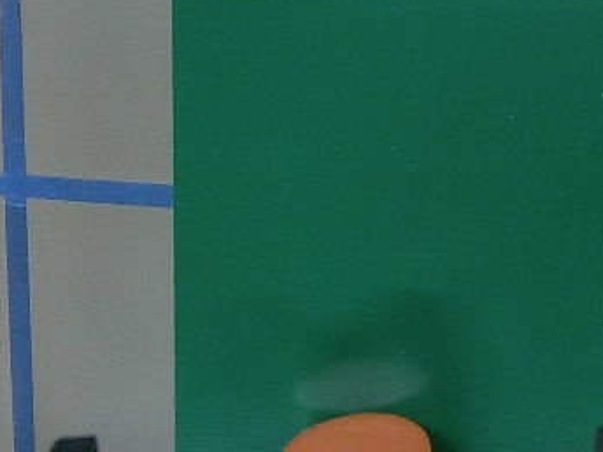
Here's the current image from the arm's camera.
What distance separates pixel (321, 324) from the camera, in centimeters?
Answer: 26.5 centimeters
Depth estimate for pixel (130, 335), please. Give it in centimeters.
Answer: 35.4 centimeters
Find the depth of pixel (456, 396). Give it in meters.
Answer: 0.264 meters
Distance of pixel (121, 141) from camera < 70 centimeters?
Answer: yes
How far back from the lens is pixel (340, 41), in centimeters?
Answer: 24.3 centimeters
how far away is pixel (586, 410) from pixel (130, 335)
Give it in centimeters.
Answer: 18.8 centimeters
